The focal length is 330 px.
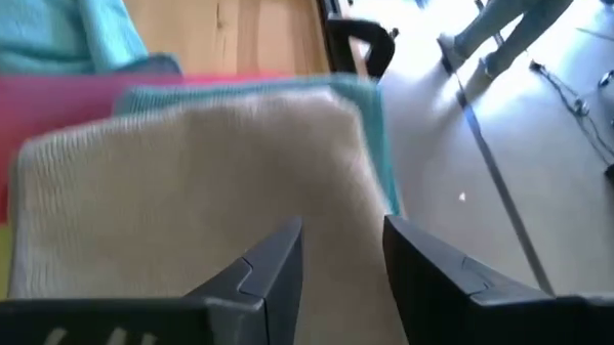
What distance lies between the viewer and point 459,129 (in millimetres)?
1767

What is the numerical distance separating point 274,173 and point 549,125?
8.256ft

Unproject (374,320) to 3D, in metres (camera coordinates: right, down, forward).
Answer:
(0.024, 0.052, 0.116)

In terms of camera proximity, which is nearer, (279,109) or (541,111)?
(279,109)

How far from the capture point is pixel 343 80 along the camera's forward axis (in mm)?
174

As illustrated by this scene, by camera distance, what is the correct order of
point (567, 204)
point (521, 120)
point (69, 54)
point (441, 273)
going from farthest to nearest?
1. point (521, 120)
2. point (567, 204)
3. point (69, 54)
4. point (441, 273)

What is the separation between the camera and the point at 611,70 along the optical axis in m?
2.73

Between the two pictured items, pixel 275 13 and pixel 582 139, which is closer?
pixel 275 13

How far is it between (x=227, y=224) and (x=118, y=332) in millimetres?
100

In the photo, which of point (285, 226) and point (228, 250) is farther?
point (228, 250)

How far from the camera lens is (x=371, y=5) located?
2.16 meters

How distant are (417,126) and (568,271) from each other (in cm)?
95.8

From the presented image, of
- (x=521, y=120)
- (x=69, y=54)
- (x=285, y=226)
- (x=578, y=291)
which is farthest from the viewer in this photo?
(x=521, y=120)

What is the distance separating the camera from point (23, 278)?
0.11m

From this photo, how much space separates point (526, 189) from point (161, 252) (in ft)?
6.43

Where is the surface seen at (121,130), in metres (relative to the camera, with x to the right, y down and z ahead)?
(-0.083, -0.019, 0.150)

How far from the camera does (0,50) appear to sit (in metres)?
0.21

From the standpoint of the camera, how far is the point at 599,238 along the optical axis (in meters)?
1.67

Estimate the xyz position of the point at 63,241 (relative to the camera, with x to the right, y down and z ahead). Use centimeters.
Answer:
(-9.1, 2.6, 12.4)

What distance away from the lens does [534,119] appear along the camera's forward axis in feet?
6.76

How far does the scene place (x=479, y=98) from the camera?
1.98m

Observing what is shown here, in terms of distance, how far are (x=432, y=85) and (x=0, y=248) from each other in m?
2.02

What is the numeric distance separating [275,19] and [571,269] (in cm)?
180.7
